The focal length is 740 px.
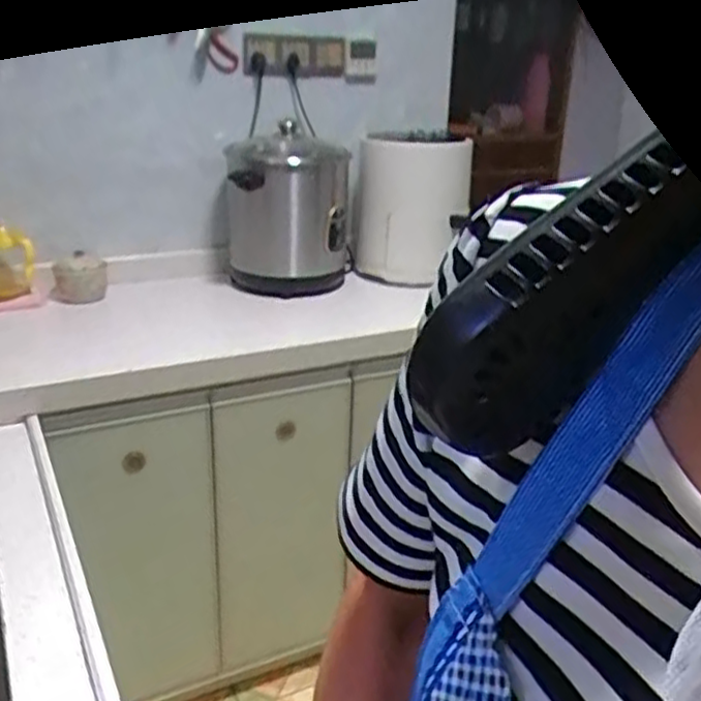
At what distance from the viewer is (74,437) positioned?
48.10 inches

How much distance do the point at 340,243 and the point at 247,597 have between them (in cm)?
78.5

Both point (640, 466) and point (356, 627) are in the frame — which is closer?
point (640, 466)

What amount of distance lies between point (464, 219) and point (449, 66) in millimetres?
435

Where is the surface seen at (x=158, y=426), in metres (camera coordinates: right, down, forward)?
(-0.335, 0.133, 1.293)

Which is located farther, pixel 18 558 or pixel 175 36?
pixel 175 36

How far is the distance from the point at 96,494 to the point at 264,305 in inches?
22.11

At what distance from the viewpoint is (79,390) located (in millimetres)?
1176

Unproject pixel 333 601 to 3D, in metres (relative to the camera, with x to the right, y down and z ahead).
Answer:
(-0.037, 0.539, 1.591)

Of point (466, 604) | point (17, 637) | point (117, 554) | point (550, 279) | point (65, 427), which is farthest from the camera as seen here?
point (117, 554)

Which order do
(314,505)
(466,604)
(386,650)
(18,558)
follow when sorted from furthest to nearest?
(314,505), (18,558), (386,650), (466,604)

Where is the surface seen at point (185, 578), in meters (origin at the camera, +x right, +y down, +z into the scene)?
(-0.317, 0.438, 1.423)

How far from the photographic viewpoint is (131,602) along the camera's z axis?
1380 mm

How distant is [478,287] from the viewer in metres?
0.208

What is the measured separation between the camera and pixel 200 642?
147.4 centimetres

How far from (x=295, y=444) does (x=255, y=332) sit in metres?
0.304

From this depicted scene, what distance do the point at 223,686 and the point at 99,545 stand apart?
53.0 centimetres

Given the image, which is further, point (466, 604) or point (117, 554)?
point (117, 554)

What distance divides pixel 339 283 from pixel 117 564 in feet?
2.540

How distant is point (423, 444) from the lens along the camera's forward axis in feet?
1.002

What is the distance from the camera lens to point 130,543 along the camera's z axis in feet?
4.425

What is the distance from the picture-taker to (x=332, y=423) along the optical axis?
1472mm

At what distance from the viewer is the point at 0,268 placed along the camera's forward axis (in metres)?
1.516
